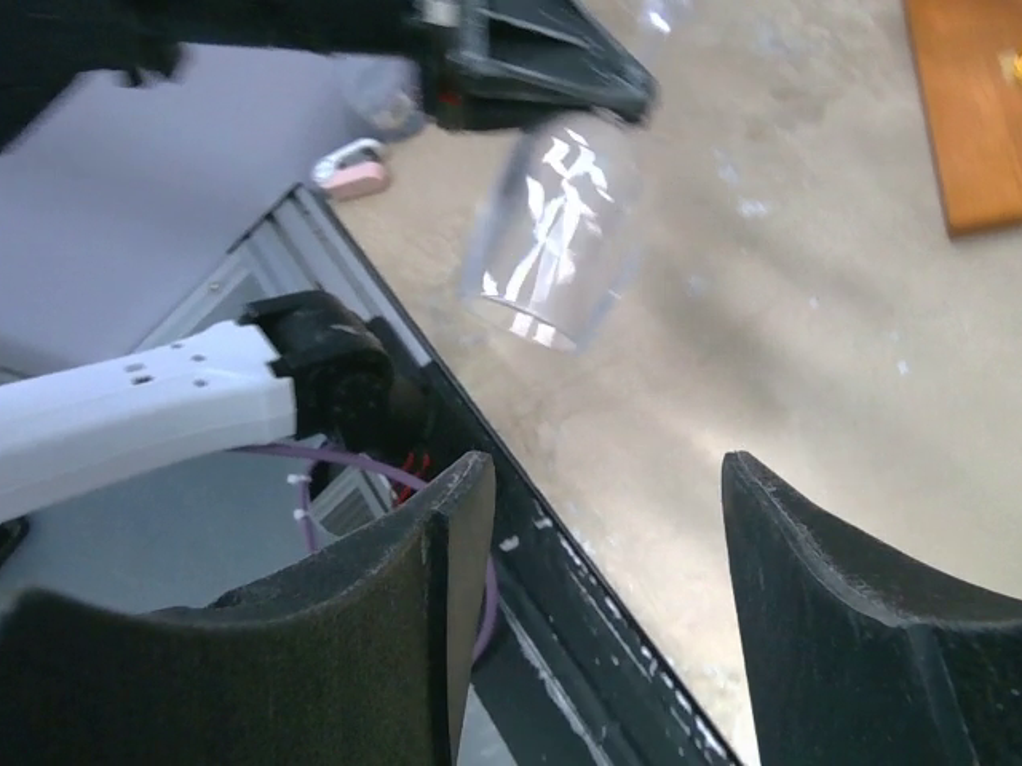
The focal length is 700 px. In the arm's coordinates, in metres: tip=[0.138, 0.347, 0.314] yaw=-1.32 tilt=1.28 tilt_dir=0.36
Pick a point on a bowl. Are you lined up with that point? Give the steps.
Bowl: pixel (556, 240)
Where the gripper would land, going straight down: (787, 587)
Error right in the image ≈ -0.050 m
Error up in the image ≈ 0.114 m
Image right, in the arm's axes = (cos(yaw), sin(yaw)) = (cos(-1.32), sin(-1.32)) = (0.248, -0.969)
Image up, in the arm's axes = (-sin(yaw), cos(yaw)) = (0.969, 0.248)
Move = error right × image right + error up × image up = -0.050 × (0.248, -0.969) + 0.114 × (0.969, 0.248) = (0.098, 0.077) m
New position = tip + move = (0.138, 0.347) + (0.098, 0.077) = (0.236, 0.424) m
Length of the move = √(0.098² + 0.077²) = 0.125 m
Lined up (within 0.02 m)? 0.125 ≥ 0.02, so no
